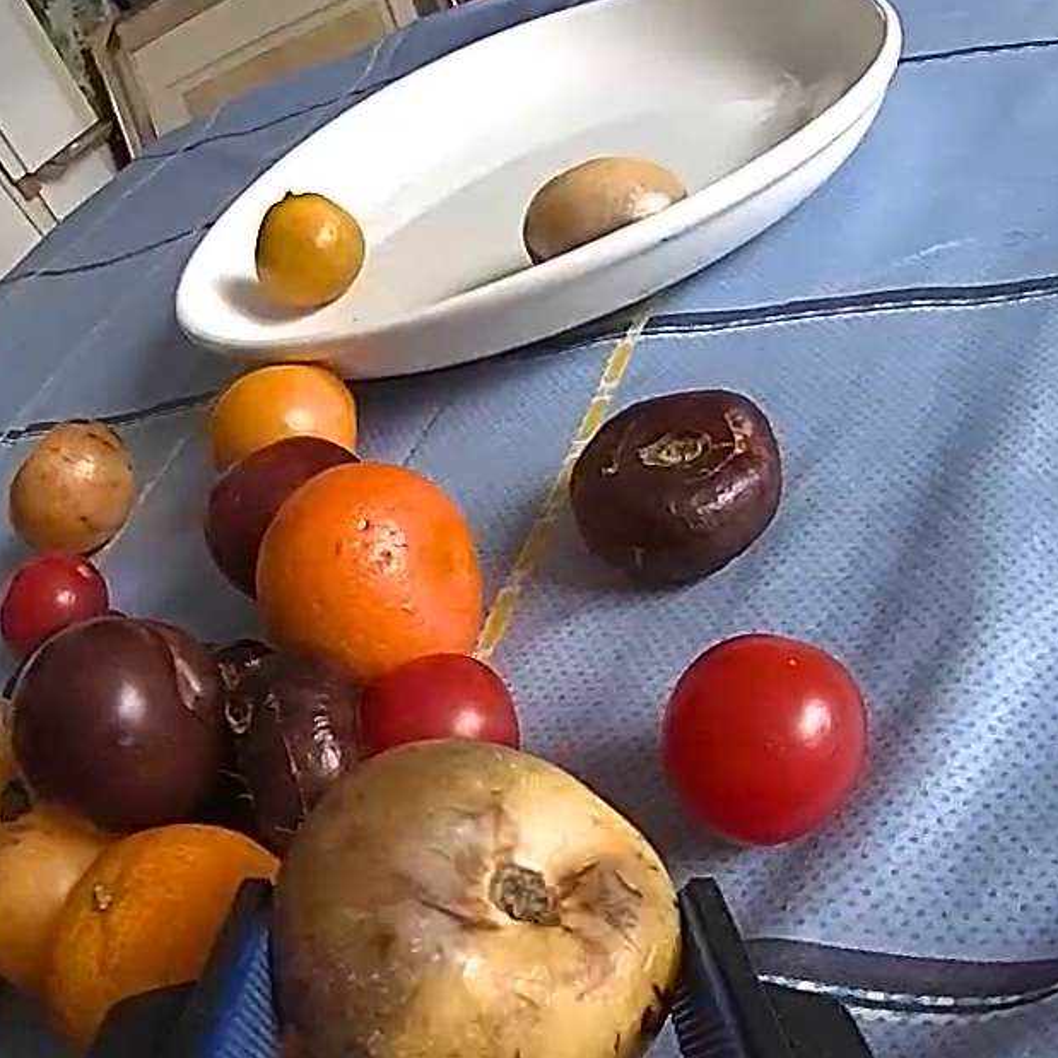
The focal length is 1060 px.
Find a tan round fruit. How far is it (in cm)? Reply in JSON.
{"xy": [472, 913], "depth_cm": 10.4}
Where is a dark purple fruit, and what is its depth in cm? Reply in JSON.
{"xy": [681, 474], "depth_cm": 19.2}
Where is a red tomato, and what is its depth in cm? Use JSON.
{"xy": [766, 720], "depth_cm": 14.3}
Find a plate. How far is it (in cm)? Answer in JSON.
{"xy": [737, 81], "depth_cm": 34.0}
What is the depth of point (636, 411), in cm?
20.9
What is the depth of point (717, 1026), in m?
0.097
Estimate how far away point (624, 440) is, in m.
0.204
